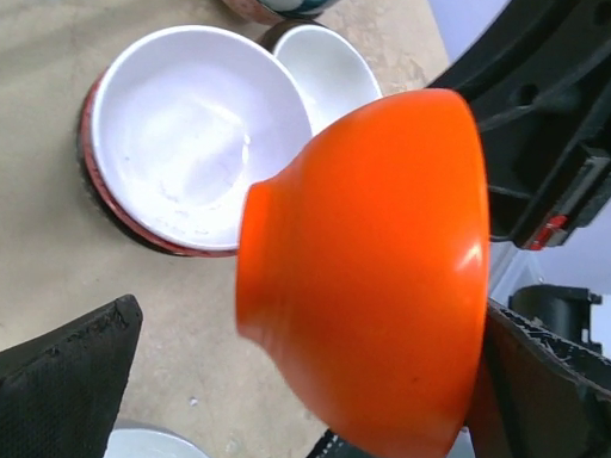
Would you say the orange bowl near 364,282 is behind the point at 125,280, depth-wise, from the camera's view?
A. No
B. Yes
A
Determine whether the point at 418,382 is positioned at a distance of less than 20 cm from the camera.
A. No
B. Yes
B
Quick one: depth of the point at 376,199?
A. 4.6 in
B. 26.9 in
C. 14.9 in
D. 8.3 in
A
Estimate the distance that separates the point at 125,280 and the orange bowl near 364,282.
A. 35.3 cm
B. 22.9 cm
B
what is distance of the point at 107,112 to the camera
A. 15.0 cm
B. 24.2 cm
B
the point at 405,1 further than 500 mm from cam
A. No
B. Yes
B
